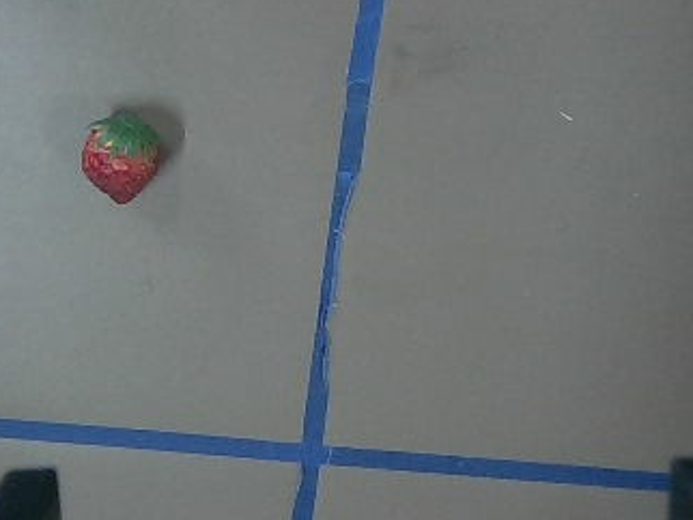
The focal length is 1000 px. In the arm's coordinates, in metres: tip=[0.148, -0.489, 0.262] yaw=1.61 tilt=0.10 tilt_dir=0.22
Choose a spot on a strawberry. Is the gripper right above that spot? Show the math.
Strawberry: at (123, 145)
Where the gripper would land: (306, 143)
Error right in the picture ≈ -0.073 m
Error up in the picture ≈ 0.006 m
Picture right, in the arm's axes = (cos(yaw), sin(yaw)) = (cos(1.61), sin(1.61)) = (-0.039, 0.999)
Picture up, in the arm's axes = (-sin(yaw), cos(yaw)) = (-0.999, -0.039)
Move = error right * picture right + error up * picture up = -0.073 * (-0.039, 0.999) + 0.006 * (-0.999, -0.039) = (-0.003, -0.073) m
Goal = tip + move = (0.148, -0.489) + (-0.003, -0.073) = (0.145, -0.562) m
Length of the move = sqrt((-0.003)^2 + (-0.073)^2) = 0.073 m
Lined up (within 0.02 m)? 0.073 >= 0.02, so no
